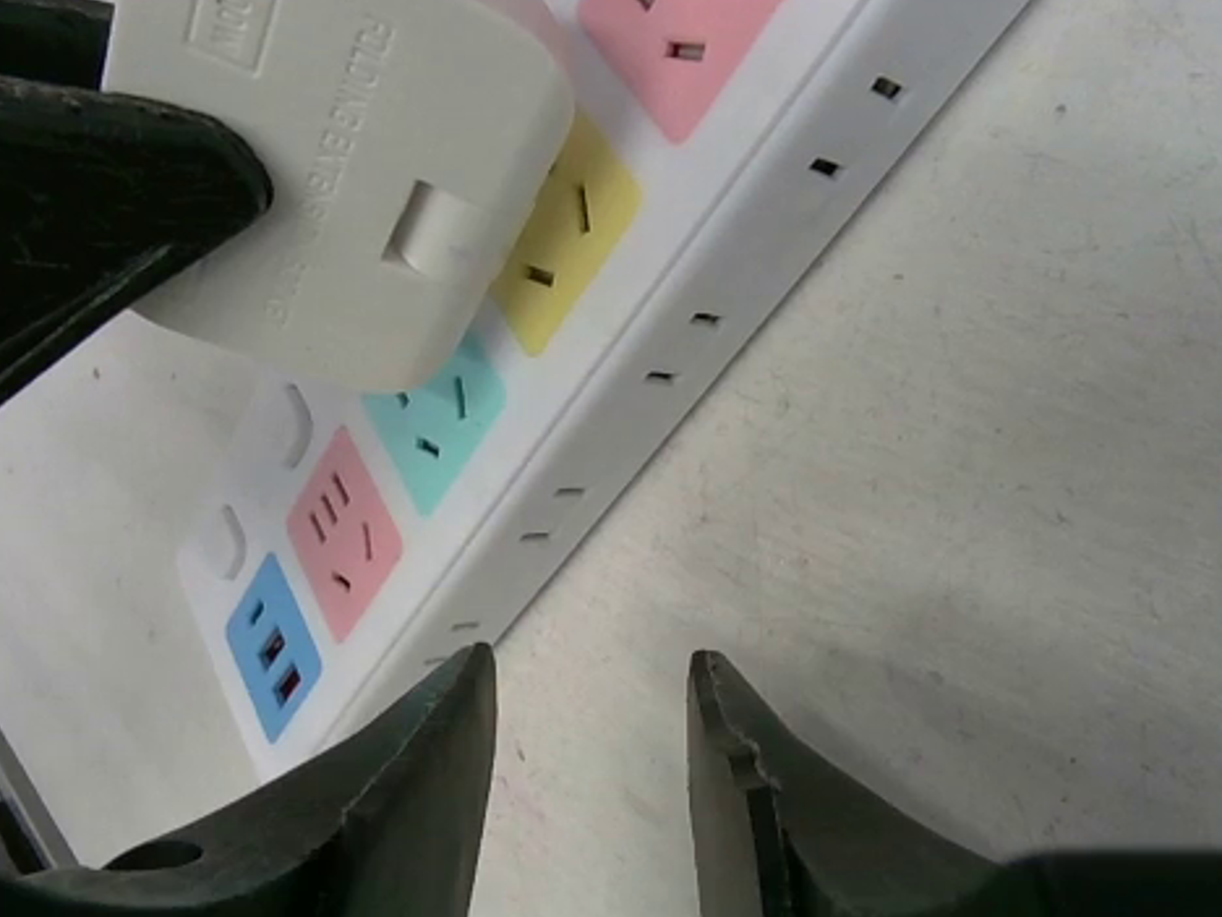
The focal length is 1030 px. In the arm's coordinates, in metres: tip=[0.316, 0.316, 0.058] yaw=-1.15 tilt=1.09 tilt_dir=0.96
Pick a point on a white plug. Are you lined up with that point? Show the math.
White plug: at (385, 64)
Where the gripper would land, going straight down: (764, 653)
Offset right in the image ≈ -0.006 m
Offset up in the image ≈ 0.080 m
Image right, in the arm's axes = (cos(yaw), sin(yaw)) = (cos(-1.15), sin(-1.15)) = (0.408, -0.913)
Image up, in the arm's axes = (-sin(yaw), cos(yaw)) = (0.913, 0.408)
Move = offset right × image right + offset up × image up = -0.006 × (0.408, -0.913) + 0.080 × (0.913, 0.408) = (0.071, 0.038) m
Target = tip + move = (0.316, 0.316) + (0.071, 0.038) = (0.387, 0.354) m
Distance to move = √(0.071² + 0.038²) = 0.081 m
Lined up (within 0.02 m)? 0.081 ≥ 0.02, so no
